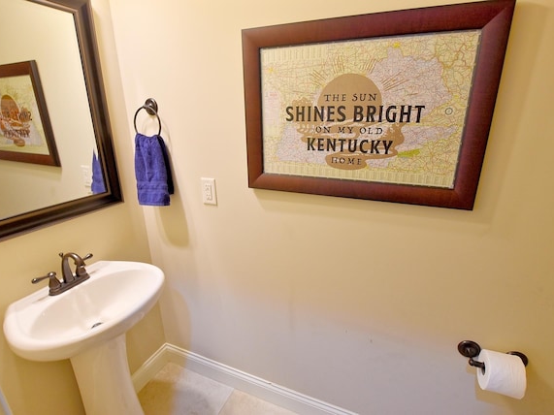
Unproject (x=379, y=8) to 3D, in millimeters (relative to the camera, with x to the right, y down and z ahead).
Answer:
(313, -606, 838)

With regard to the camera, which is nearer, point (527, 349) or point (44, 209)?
point (527, 349)

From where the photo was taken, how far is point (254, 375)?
1511 millimetres

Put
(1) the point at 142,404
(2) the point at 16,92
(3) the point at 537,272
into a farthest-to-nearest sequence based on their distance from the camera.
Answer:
(1) the point at 142,404, (2) the point at 16,92, (3) the point at 537,272

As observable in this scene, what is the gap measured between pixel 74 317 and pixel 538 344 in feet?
5.62

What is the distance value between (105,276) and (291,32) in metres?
1.23

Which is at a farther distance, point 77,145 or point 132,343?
point 132,343

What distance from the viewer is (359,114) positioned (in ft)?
3.02

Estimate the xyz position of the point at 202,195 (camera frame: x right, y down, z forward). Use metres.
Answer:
(-0.35, -0.06, 1.31)

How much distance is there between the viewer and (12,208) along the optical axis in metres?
1.02

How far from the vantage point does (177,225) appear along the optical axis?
144cm

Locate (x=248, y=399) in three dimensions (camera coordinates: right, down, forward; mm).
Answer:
(-153, 1052, 1524)

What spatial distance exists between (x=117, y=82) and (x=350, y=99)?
43.1 inches

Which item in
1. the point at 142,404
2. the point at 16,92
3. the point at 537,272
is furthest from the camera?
the point at 142,404

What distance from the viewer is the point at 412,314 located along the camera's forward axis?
3.47 feet

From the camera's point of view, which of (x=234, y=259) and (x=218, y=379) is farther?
(x=218, y=379)

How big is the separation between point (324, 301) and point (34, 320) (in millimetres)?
1079

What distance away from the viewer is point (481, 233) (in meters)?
0.89

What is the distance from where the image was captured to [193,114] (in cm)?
121

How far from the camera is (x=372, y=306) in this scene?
1117mm

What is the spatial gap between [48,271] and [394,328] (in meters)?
1.42

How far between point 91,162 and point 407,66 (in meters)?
1.33

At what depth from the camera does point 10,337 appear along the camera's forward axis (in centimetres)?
91
